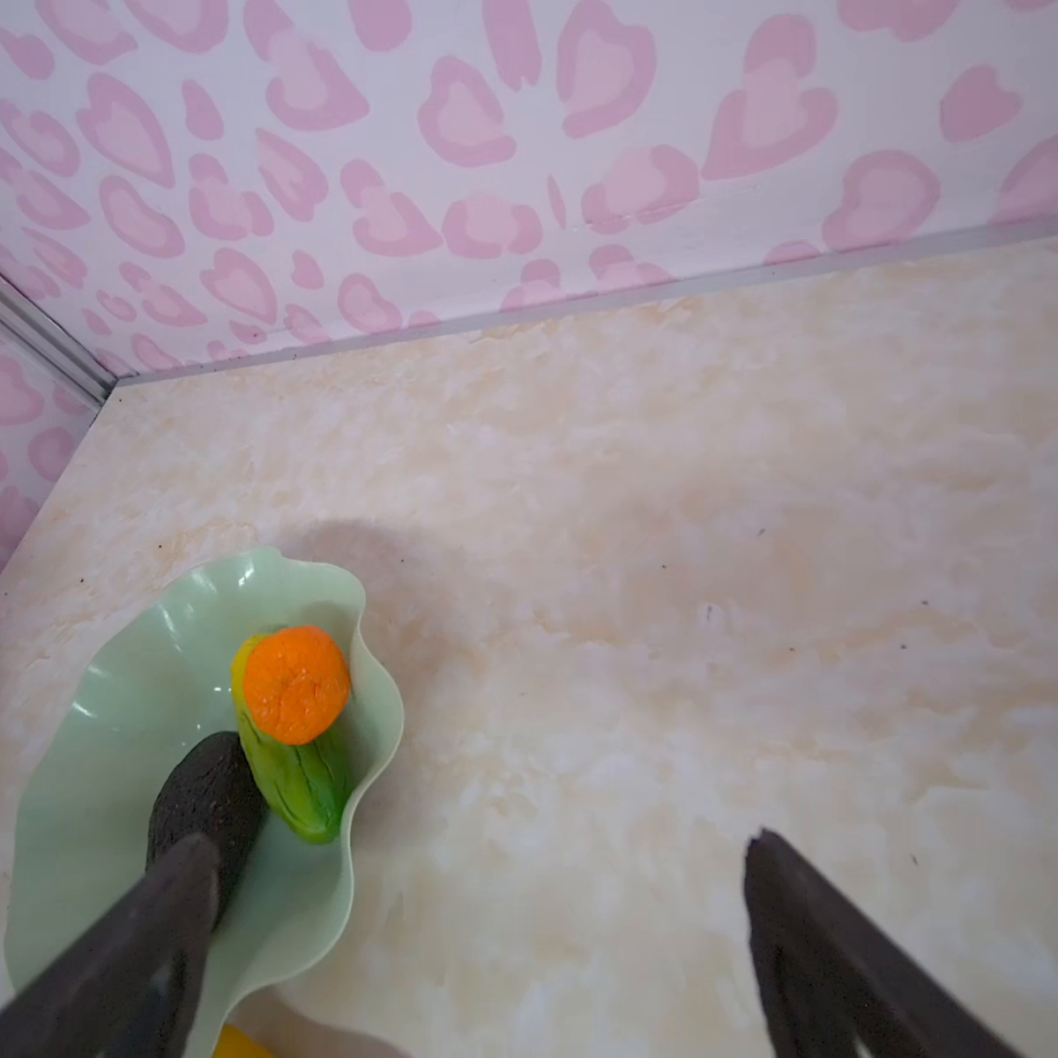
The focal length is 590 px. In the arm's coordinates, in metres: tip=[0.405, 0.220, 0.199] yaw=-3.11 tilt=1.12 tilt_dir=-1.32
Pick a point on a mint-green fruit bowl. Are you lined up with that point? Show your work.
Mint-green fruit bowl: at (152, 703)
Spot straight below the gripper: (659, 922)
Error right in the picture ~ -0.276 m
Error up in the picture ~ 0.113 m
Picture right, in the arm's axes = (cos(yaw), sin(yaw)) = (cos(-3.11), sin(-3.11)) = (-1.000, -0.032)
Picture up, in the arm's axes = (-sin(yaw), cos(yaw)) = (0.032, -1.000)
Move = error right * picture right + error up * picture up = -0.276 * (-1.000, -0.032) + 0.113 * (0.032, -1.000) = (0.280, -0.104) m
Goal = tip + move = (0.405, 0.220) + (0.280, -0.104) = (0.685, 0.116) m
Length of the move = sqrt(0.280**2 + (-0.104)**2) = 0.299 m
Lined up (within 0.02 m)? 0.299 >= 0.02, so no
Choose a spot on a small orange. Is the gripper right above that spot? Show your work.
Small orange: at (294, 670)
Spot straight below the gripper: (659, 922)
Error right in the picture ~ -0.133 m
Error up in the picture ~ 0.092 m
Picture right, in the arm's axes = (cos(yaw), sin(yaw)) = (cos(-3.11), sin(-3.11)) = (-1.000, -0.032)
Picture up, in the arm's axes = (-sin(yaw), cos(yaw)) = (0.032, -1.000)
Move = error right * picture right + error up * picture up = -0.133 * (-1.000, -0.032) + 0.092 * (0.032, -1.000) = (0.136, -0.088) m
Goal = tip + move = (0.405, 0.220) + (0.136, -0.088) = (0.541, 0.132) m
Length of the move = sqrt(0.136**2 + (-0.088)**2) = 0.162 m
Lined up (within 0.02 m)? 0.162 >= 0.02, so no
